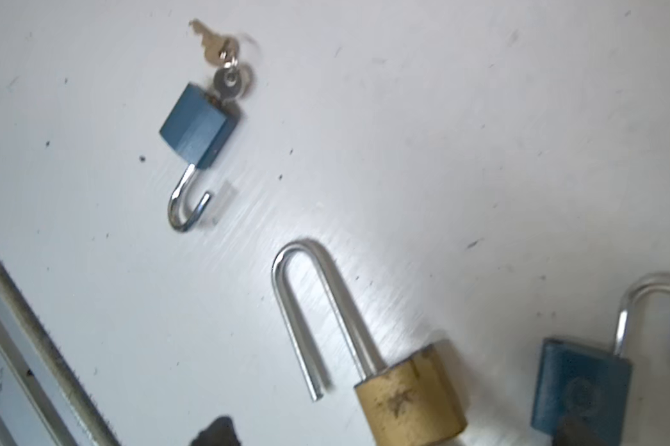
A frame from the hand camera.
### When the brass padlock near (410, 402) is spotted before the shackle near (661, 281) during a straight side-to-side glance across the photo, toward which side, right or left, is the glance moving?
right

### If this photo were flipped top to bottom, would the shackle near (661, 281) appear to the right or left of the brass padlock near (410, 402)?
right

### When handing tools across in bottom-to-top image order, which of the brass padlock near (410, 402) or the shackle near (661, 281) passes over first?
the brass padlock

